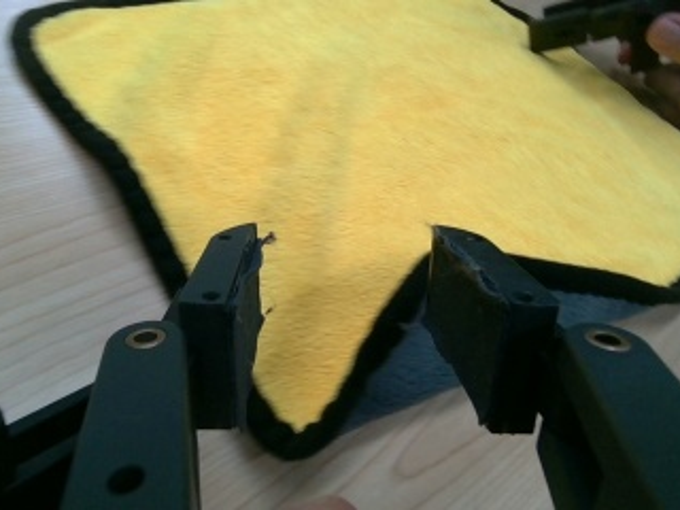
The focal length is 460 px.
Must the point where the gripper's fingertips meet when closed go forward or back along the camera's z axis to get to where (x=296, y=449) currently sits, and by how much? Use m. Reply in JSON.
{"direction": "forward", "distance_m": 0.019}

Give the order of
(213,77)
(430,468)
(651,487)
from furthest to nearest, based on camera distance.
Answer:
(213,77) → (430,468) → (651,487)

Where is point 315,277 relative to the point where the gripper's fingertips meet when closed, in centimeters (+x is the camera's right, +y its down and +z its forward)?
(-0.9, 0.1, 5.8)

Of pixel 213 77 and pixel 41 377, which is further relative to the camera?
pixel 213 77

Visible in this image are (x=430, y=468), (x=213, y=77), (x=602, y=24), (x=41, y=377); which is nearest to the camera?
(x=41, y=377)

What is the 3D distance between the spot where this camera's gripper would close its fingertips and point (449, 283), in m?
0.027

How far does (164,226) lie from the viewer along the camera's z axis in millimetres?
163

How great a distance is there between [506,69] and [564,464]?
0.329 meters

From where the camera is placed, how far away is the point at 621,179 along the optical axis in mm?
293

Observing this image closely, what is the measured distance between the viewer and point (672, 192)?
0.995ft

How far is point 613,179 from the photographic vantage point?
0.290m

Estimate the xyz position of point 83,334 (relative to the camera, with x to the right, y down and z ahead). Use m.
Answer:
(-0.076, 0.024, 0.131)

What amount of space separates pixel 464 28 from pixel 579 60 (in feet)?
0.347

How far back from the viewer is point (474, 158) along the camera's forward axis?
25.8 centimetres

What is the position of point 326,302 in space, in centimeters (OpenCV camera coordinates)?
(-0.5, 1.7, 16.7)

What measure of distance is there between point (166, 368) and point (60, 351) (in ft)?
0.279

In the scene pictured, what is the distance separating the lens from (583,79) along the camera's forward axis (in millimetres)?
372

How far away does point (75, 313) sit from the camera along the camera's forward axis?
133 millimetres

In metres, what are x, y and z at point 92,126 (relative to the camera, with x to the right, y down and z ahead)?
(-0.101, -0.052, 0.179)

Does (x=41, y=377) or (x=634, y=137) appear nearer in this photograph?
(x=41, y=377)

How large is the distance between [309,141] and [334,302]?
0.089m

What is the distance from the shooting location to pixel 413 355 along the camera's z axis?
0.541ft

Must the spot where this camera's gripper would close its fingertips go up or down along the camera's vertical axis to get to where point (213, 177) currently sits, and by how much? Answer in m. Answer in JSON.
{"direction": "up", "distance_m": 0.039}

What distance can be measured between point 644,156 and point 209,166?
0.290 m

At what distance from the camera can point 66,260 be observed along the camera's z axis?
142 mm

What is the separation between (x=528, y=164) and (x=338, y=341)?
17.3 cm

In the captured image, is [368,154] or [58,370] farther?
[368,154]
